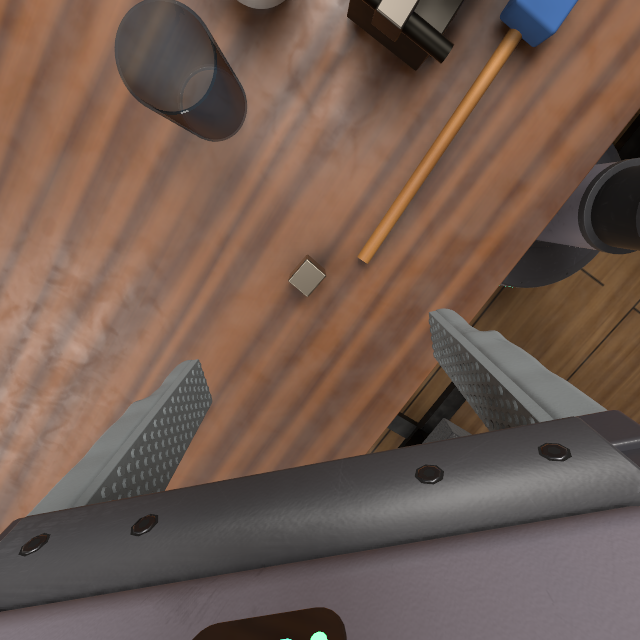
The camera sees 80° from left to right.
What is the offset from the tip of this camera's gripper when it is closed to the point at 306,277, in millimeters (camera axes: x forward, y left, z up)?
(245, 14, 66)

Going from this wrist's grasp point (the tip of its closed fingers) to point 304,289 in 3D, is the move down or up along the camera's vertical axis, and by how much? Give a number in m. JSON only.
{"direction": "up", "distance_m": 0.053}

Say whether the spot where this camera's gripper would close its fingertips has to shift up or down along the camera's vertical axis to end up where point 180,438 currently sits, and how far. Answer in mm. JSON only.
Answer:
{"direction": "down", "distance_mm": 28}

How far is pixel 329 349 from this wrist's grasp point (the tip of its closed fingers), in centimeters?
31.5

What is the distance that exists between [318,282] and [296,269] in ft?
0.097

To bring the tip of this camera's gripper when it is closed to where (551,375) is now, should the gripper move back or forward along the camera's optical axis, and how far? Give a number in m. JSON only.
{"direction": "back", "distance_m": 0.080}

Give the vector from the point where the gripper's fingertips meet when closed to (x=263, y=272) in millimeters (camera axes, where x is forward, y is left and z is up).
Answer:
(283, 68, 77)

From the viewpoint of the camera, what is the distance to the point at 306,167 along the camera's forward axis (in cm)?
43.3

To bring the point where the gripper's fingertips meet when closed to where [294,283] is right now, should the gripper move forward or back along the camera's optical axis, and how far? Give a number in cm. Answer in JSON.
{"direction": "forward", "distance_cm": 24.7}

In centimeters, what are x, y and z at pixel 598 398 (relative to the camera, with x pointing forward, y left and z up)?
(139.3, -101.5, -28.6)

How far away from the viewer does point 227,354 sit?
49.8 centimetres

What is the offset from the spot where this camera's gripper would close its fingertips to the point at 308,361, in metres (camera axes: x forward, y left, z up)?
(0.319, 0.014, -0.036)

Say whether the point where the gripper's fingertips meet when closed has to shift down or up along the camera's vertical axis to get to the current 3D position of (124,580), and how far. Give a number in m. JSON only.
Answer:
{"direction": "down", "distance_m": 0.021}

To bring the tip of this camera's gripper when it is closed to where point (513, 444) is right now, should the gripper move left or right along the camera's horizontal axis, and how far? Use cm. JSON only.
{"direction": "right", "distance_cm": 3.5}

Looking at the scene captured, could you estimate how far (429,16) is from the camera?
342mm

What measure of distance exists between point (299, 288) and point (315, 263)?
0.036 meters

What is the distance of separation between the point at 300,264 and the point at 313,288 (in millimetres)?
32

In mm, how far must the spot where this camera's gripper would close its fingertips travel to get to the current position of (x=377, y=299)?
308

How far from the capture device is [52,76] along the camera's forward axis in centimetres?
40.2

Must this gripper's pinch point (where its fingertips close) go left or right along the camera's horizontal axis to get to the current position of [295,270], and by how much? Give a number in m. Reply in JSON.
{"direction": "left", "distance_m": 0.026}
